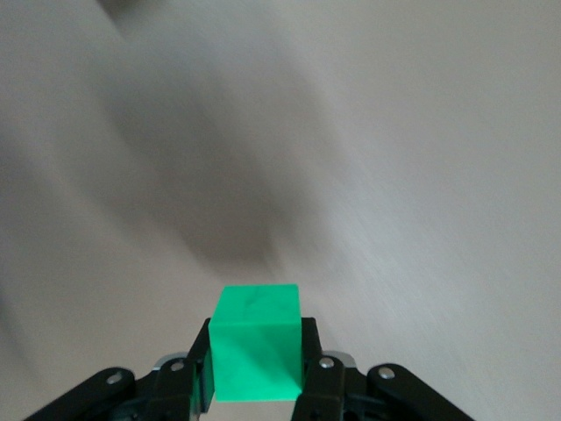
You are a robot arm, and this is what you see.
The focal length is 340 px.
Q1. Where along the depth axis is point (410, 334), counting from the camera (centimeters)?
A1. Roughly 22 centimeters.

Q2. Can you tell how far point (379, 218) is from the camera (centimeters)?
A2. Roughly 21 centimeters.

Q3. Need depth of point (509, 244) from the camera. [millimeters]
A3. Roughly 207 millimeters.

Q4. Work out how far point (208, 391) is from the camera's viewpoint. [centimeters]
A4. Roughly 13 centimeters.

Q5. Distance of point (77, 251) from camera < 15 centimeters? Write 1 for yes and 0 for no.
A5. 0

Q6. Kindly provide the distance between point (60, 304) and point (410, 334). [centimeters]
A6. Roughly 23 centimeters.

